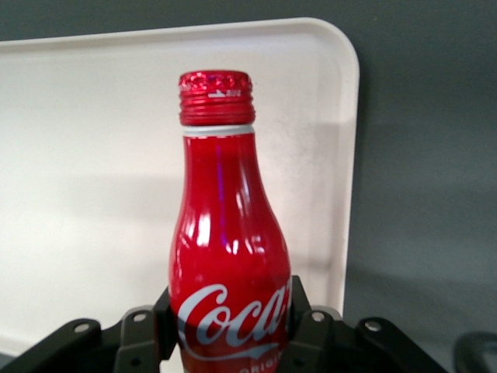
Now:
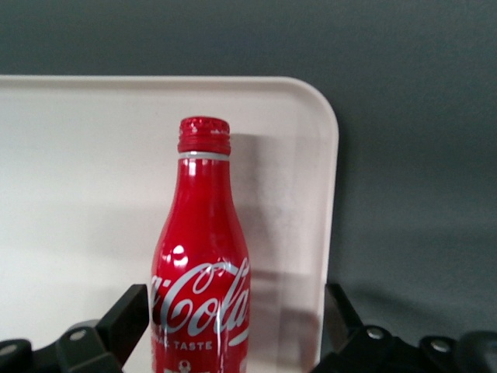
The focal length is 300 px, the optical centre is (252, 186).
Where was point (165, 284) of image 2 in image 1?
moved
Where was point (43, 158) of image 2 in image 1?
[81, 116]
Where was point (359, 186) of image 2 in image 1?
[380, 122]
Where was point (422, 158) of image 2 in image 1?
[444, 91]
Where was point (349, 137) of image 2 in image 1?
[370, 74]
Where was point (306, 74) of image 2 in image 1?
[326, 13]
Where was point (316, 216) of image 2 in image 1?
[339, 153]
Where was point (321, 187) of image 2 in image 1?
[344, 126]
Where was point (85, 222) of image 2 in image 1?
[125, 173]
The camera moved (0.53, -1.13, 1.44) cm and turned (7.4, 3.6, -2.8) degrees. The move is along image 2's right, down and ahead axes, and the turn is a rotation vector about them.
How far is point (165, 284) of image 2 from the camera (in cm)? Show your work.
Match in image 1: it moved, so can't triangulate
Estimated depth ≈ 13.4 cm
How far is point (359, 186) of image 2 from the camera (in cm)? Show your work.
Match in image 1: (380, 122)
Lens distortion: small
Without the rotation = (380, 122) rotated by (-7.4, -3.6, 2.8) degrees = (358, 168)
Disparity in y = 168 − 186 = -18 px
Pixels from centre = 168 − 186 = -18 px
Depth = (focal length × move down − pixels from centre × move ahead) ÷ disparity = (300 × (-1.13) − (-18) × 1.44) ÷ (-18) = (-339 − (-25.92)) ÷ (-18) = -313.08 ÷ (-18) = 17.4 cm
